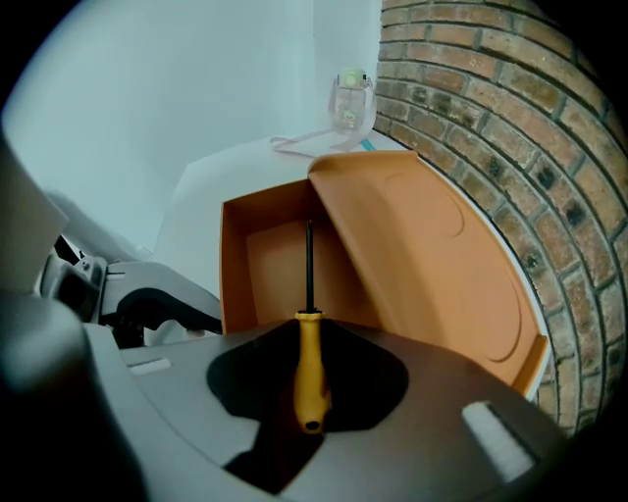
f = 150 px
[INFO] the screwdriver camera distance: 9.4 centimetres.
[INFO] farther from viewpoint the open lid seen at (431,256) vs the surface at (332,229): The surface at (332,229).
[INFO] can see the open container: YES.
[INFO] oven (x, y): No oven in view.
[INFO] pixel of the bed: Not found.
